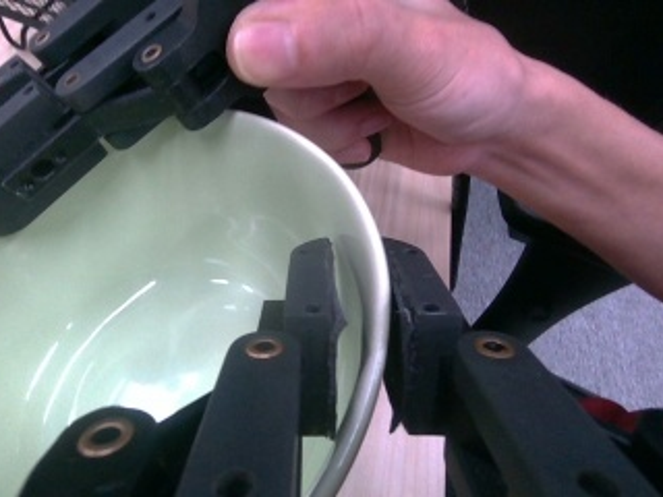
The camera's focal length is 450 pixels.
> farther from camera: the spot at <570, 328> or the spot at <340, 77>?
the spot at <570, 328>
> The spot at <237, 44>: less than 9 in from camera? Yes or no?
yes
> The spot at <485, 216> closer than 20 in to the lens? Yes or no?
no
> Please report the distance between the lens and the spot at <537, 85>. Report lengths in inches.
6.2 in
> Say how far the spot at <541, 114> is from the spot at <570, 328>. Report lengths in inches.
40.4 in
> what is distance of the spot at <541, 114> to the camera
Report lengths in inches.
6.5 in
